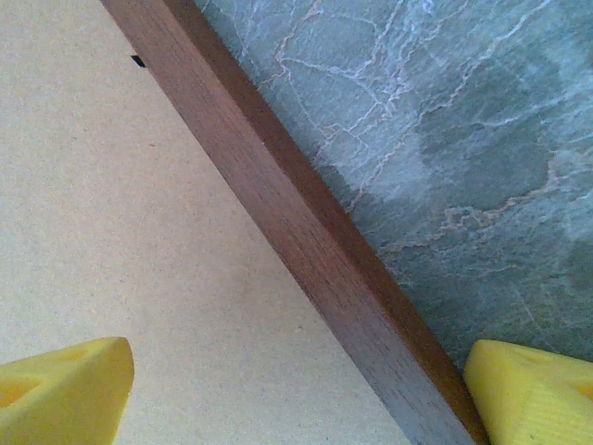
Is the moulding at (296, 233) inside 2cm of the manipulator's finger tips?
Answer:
No
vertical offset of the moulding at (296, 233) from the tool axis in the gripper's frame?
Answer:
Up 3.2cm
